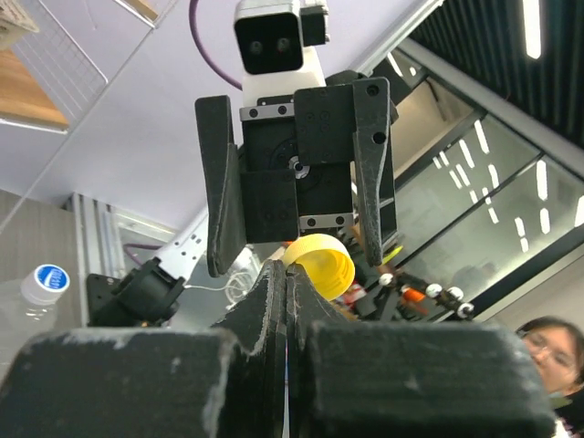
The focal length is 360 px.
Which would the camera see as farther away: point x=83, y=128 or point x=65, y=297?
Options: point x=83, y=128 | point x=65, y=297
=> point x=83, y=128
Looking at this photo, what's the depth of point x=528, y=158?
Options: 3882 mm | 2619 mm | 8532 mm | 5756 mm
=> 3882 mm
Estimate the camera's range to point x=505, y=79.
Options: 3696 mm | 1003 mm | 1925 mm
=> 3696 mm
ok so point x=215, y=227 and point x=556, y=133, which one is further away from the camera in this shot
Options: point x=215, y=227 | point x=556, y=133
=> point x=556, y=133
